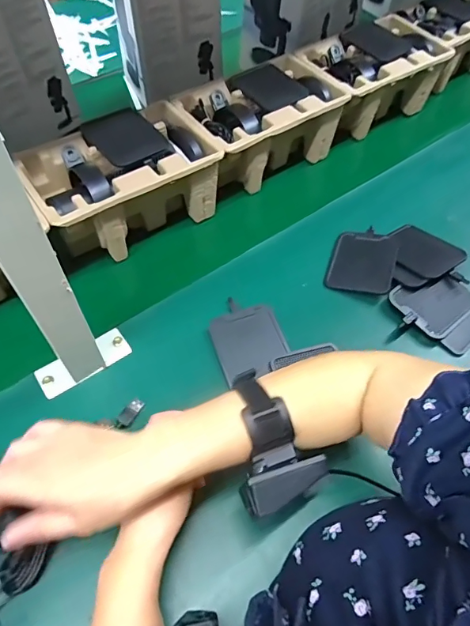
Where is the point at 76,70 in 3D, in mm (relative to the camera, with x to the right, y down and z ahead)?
(-297, -454, 824)

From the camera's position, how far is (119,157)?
1.732 ft

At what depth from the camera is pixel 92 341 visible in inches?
17.56

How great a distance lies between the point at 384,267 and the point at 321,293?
85mm

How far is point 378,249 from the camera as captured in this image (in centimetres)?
57.3

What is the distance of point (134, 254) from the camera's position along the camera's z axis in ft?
2.004

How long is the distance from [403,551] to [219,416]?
15.0cm

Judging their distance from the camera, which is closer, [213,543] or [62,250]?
[213,543]

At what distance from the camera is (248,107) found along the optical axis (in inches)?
24.56

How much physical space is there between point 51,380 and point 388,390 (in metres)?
0.343

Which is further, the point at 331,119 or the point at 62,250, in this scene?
the point at 331,119

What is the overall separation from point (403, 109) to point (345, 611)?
0.816 metres

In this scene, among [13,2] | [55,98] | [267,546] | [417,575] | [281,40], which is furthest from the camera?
[281,40]

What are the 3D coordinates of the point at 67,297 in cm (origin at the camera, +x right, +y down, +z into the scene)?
(-14.3, -1.3, 37.7)

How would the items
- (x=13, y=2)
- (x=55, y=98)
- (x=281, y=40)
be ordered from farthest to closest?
1. (x=281, y=40)
2. (x=55, y=98)
3. (x=13, y=2)

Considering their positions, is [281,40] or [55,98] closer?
[55,98]

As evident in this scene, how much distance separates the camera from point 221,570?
1.257 ft

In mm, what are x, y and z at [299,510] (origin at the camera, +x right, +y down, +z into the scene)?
(60, 185, 412)

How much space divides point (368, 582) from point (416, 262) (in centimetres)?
42.7

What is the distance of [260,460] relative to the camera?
0.344 metres

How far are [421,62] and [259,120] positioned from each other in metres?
0.306

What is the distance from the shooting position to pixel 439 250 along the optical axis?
0.568 m

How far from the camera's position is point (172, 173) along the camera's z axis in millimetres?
530
